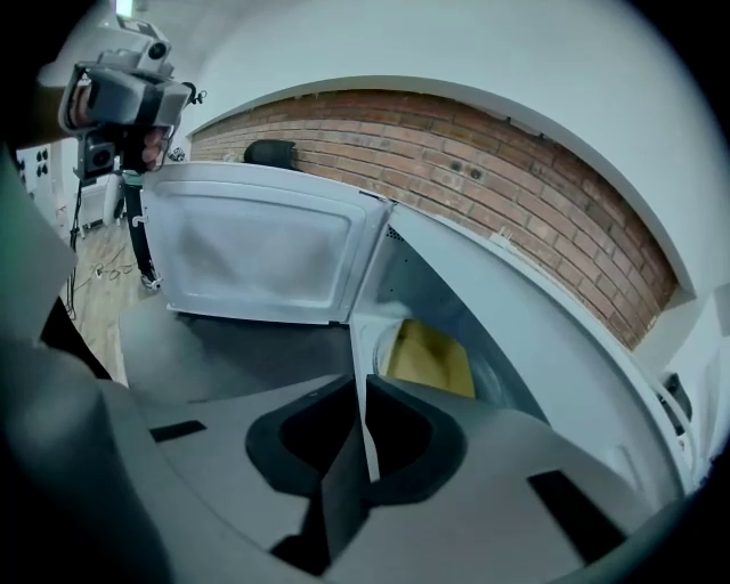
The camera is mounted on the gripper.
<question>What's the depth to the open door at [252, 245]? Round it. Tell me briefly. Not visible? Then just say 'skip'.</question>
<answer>Around 22 centimetres.</answer>
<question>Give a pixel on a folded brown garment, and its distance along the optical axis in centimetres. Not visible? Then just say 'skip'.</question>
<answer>skip</answer>
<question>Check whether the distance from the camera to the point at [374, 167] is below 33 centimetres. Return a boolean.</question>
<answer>False</answer>
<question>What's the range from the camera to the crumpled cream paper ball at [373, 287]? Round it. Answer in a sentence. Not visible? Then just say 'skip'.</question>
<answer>skip</answer>
